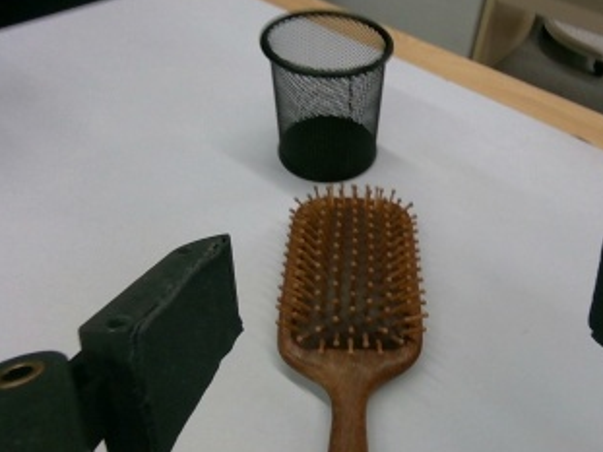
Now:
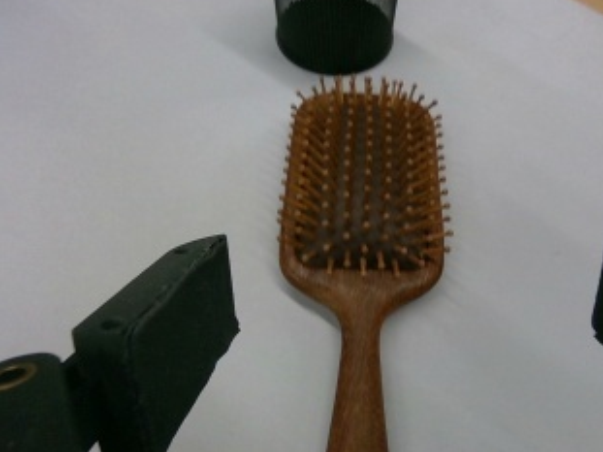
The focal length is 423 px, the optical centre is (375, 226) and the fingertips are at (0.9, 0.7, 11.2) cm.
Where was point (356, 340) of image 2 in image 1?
[344, 414]
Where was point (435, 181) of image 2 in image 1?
[412, 270]
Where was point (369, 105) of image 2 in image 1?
[355, 208]
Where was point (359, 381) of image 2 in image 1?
[347, 451]
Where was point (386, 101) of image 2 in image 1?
[370, 205]
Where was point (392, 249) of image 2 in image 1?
[376, 330]
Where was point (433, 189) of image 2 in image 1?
[410, 277]
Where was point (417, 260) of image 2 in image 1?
[398, 339]
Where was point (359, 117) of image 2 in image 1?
[346, 218]
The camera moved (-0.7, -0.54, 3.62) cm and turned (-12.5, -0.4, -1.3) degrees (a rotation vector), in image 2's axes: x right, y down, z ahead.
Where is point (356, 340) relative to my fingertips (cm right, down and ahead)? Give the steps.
Match in image 1: (344, 414)
Lens distortion: small
Without the rotation = (344, 414) rotated by (12.5, 0.4, 1.3) degrees = (346, 311)
Shift in y = 311 - 340 = -29 px
Pixels from centre = 311 - 226 = 85 px
Depth = (focal length × move down - pixels from centre × move ahead) / shift = (423 × (-0.54) - 85 × 3.62) / (-29) = (-228.42 - 307.7) / (-29) = -536.12 / (-29) = 18.5 cm
Right of the camera = (x - centre x) × depth / focal length = (356 - 375) × 18.5 / 423 = -0.8 cm
Down from the camera = (y - centre y) × depth / focal length = (340 - 226) × 18.5 / 423 = 5.0 cm
Offset = (right, down, depth) - fingertips = (-0.8, 5.0, 18.5) - (0.9, 0.7, 11.2) = (-1.7, 4.3, 7.3) cm
If I closed now, would that point be between the fingertips? no
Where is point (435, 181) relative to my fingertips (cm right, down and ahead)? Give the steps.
Match in image 1: (412, 270)
Lens distortion: small
Without the rotation = (412, 270) rotated by (12.5, 0.4, 1.3) degrees = (415, 178)
Shift in x = 415 - 435 = -20 px
Pixels from centre = 415 - 375 = 40 px
Depth = (focal length × move right - pixels from centre × move ahead) / shift = (423 × (-0.7) - 40 × 3.62) / (-20) = (-296.1 - 144.8) / (-20) = -440.9 / (-20) = 22.0 cm
Right of the camera = (x - centre x) × depth / focal length = (435 - 375) × 22.0 / 423 = 3.1 cm
Down from the camera = (y - centre y) × depth / focal length = (181 - 226) × 22.0 / 423 = -2.3 cm
Offset = (right, down, depth) - fingertips = (3.1, -2.3, 22.0) - (0.9, 0.7, 11.2) = (2.2, -3.0, 10.8) cm
If I closed now, would that point be between the fingertips? no
